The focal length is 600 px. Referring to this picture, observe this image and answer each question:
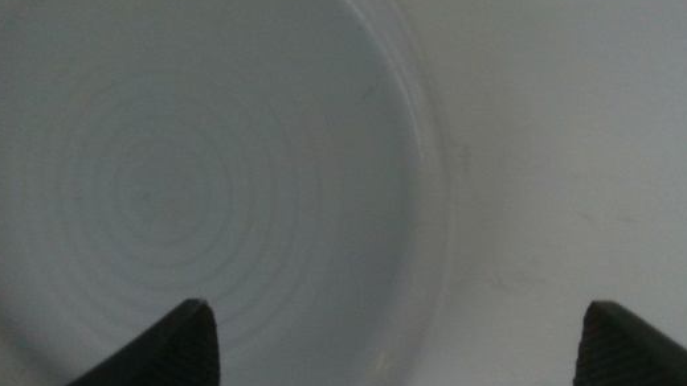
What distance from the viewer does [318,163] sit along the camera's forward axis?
0.175 metres

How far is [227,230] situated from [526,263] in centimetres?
8.8

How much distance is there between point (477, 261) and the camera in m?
0.166

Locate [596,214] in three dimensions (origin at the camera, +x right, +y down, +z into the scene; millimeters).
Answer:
(67, 6, 158)

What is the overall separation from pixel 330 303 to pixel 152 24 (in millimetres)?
101

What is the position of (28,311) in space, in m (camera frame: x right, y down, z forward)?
(-0.105, 0.039, 0.202)

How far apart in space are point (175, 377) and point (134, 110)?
0.374 ft

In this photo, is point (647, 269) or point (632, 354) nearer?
point (632, 354)

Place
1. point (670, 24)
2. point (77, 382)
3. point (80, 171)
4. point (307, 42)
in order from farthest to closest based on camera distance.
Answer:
point (80, 171)
point (307, 42)
point (670, 24)
point (77, 382)

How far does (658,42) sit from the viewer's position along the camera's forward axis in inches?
5.98

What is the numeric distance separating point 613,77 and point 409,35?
0.181ft

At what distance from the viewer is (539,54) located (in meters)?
0.159

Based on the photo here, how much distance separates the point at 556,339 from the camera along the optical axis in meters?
0.162

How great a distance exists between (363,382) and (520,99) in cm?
9.2

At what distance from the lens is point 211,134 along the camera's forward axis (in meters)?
0.182

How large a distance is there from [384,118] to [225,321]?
79mm

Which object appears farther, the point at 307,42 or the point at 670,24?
the point at 307,42

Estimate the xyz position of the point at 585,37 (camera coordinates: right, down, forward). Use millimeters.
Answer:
(64, -41, 156)

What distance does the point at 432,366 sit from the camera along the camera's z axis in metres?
0.170

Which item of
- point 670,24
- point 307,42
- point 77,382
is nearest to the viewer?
point 77,382

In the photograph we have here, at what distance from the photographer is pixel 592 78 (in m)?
0.156

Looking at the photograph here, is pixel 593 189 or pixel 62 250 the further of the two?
pixel 62 250

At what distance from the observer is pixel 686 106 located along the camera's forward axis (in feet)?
0.496
